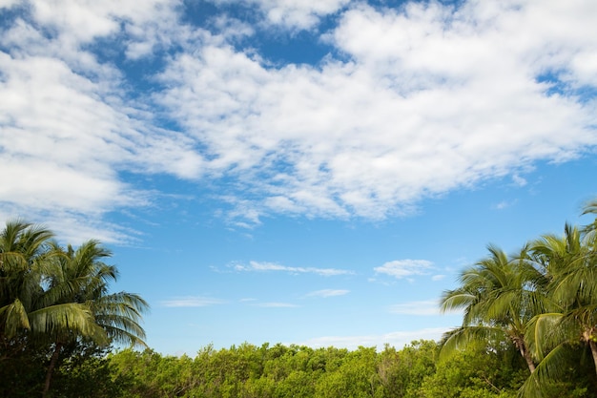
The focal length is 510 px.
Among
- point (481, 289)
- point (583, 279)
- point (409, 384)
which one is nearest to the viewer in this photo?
point (583, 279)

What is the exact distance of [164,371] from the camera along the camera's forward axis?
28.3 m

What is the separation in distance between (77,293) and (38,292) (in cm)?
180

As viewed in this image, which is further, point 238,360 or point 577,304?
point 238,360

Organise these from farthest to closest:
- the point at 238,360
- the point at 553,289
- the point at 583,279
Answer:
the point at 238,360 > the point at 553,289 > the point at 583,279

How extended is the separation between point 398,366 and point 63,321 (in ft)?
64.8

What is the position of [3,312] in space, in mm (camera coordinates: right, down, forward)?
(-6854, 2635, 11805)

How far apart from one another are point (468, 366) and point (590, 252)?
9.05 meters

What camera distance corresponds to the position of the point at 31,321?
12.3 meters

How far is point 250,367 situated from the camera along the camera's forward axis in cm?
3303

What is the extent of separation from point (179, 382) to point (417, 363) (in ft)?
43.4

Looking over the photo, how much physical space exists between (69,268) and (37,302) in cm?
162

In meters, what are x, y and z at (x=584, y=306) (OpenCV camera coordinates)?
(6.67, 2.52, 11.88)

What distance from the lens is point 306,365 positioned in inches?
1369

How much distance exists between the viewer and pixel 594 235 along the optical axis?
11344 millimetres

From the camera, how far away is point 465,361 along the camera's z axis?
18.5m

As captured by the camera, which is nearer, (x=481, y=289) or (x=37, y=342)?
(x=37, y=342)

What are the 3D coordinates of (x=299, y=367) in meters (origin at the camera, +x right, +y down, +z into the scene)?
(0.10, 11.22, 33.78)

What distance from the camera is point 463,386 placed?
725 inches

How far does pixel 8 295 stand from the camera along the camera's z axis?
12477 mm

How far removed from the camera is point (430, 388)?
1920cm

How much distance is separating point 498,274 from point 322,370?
20.3 metres

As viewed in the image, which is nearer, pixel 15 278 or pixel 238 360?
pixel 15 278
